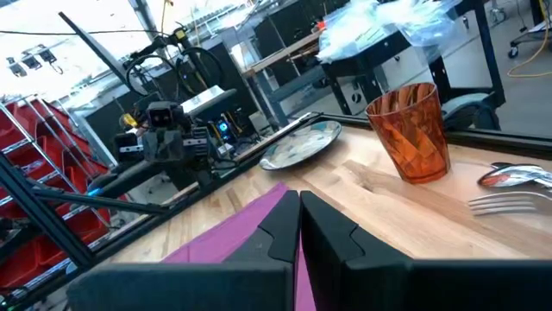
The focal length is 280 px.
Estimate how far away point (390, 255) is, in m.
0.06
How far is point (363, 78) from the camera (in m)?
1.37
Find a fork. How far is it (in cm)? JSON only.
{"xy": [516, 201], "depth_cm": 28.7}
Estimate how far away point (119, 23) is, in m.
2.68
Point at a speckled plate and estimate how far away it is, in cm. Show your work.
Location: (309, 139)
Opposite edges: (260, 165), (340, 125)
Size in pixels = sqrt((340 - 260)^2 + (165 - 125)^2) = 89 px
Real size ≈ 21.6 cm
Distance = focal length * real size / size in pixels = 280 * 21.6 / 89 = 68.0 cm
